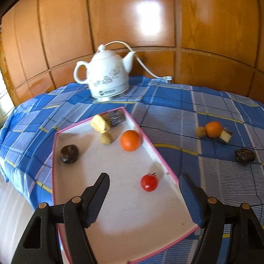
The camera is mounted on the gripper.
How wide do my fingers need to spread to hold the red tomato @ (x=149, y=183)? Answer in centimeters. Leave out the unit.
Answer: 2.7
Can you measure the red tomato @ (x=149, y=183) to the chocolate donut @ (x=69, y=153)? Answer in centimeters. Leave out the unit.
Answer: 16.6
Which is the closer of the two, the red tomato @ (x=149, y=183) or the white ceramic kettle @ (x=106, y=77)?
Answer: red tomato
